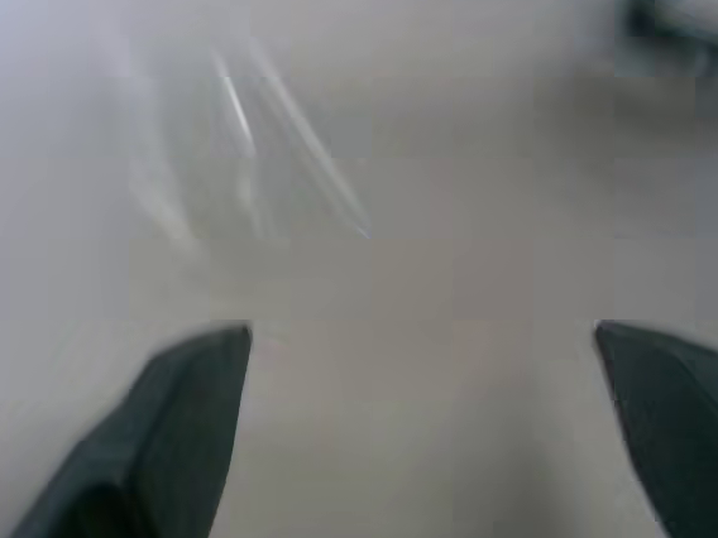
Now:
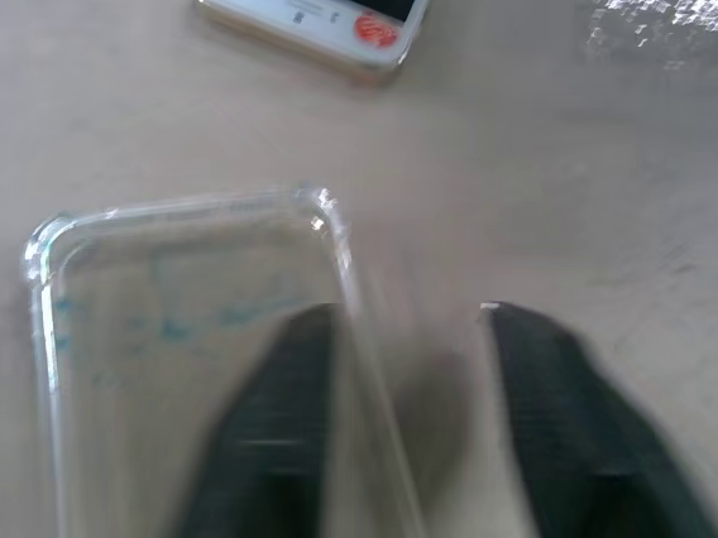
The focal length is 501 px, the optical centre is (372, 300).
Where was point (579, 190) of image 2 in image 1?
out of view
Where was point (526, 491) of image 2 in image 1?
on the gripper
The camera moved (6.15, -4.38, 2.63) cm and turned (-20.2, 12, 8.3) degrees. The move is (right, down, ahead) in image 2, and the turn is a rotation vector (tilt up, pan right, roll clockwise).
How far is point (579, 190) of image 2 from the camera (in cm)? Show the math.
Same point in image 1: out of view, so can't triangulate
Estimated depth ≈ 12.5 cm
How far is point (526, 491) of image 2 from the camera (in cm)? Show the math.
Same point in image 1: it moves with the camera, so can't triangulate
Estimated depth ≈ 8.5 cm
